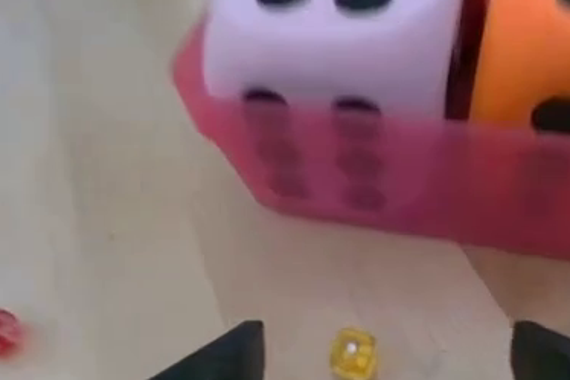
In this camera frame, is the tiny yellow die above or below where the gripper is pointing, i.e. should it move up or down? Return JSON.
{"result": "down"}
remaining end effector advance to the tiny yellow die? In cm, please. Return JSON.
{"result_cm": 5.1}
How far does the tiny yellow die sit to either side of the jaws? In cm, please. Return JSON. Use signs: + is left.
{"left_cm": 1.0}
